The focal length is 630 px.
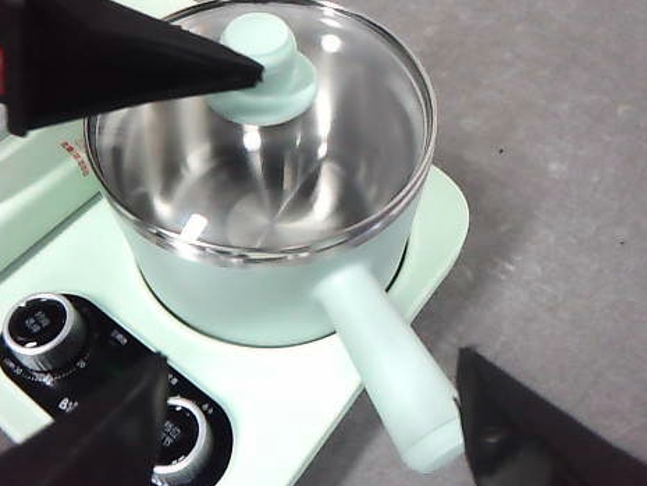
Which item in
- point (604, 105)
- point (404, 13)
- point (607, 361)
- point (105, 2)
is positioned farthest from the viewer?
point (404, 13)

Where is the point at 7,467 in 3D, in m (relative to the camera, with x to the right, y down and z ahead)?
(-0.040, 0.029, 0.081)

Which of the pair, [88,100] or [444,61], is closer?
[88,100]

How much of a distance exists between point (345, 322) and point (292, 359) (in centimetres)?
6.2

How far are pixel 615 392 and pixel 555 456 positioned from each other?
0.322 meters

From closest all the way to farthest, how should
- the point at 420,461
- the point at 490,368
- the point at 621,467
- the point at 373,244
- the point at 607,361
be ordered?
the point at 621,467, the point at 490,368, the point at 420,461, the point at 373,244, the point at 607,361

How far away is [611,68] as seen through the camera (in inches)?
20.28

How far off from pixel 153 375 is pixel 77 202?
0.267m

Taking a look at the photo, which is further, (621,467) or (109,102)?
(109,102)

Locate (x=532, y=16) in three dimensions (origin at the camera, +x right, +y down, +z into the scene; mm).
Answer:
(183, -199, 550)

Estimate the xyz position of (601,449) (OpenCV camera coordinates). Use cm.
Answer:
(3.7, 2.7, 8.5)

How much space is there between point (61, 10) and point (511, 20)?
459 millimetres

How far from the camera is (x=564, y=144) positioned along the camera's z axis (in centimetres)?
47.0

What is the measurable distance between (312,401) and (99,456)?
0.717 feet

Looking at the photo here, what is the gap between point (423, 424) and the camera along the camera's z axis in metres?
0.233

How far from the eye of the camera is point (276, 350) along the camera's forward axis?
1.039 ft

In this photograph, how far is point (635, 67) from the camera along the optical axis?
516 millimetres

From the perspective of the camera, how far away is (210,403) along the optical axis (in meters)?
0.298

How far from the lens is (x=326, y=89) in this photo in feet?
1.010

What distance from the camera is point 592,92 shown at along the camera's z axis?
0.499m

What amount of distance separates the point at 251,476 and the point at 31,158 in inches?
7.80

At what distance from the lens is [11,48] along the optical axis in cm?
17.5

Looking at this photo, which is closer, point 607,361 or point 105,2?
point 105,2
